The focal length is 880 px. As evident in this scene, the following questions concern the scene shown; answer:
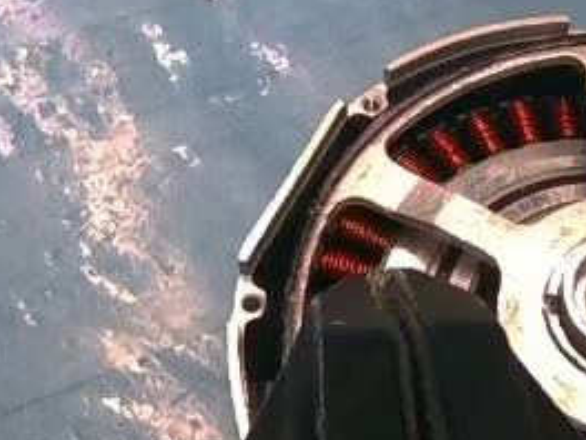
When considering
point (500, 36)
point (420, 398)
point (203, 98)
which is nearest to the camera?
point (420, 398)

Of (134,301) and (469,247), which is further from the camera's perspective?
(134,301)

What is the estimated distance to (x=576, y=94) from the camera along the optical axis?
0.130 meters

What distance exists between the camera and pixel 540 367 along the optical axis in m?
0.110

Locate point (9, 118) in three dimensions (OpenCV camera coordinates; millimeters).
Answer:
(-54, -19, 166)

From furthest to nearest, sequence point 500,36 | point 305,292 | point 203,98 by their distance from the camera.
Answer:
point 203,98
point 500,36
point 305,292

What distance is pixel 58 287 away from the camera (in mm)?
148

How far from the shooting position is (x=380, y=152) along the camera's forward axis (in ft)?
0.408

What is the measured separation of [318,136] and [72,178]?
0.177 feet

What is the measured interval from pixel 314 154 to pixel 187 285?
0.036m

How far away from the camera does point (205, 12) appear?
17.9 centimetres

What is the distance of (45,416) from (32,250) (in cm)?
3.0

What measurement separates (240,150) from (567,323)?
0.072 m

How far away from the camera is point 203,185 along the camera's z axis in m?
0.158

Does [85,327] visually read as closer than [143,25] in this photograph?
Yes

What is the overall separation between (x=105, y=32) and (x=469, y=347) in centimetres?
12.1

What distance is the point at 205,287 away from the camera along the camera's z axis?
0.485 feet

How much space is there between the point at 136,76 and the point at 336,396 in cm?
11.3

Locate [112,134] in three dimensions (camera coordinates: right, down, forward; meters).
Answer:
(-0.034, -0.016, 0.164)

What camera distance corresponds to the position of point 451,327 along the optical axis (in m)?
0.084

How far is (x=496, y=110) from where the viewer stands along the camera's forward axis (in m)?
0.130

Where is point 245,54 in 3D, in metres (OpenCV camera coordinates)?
(-0.009, -0.033, 0.173)
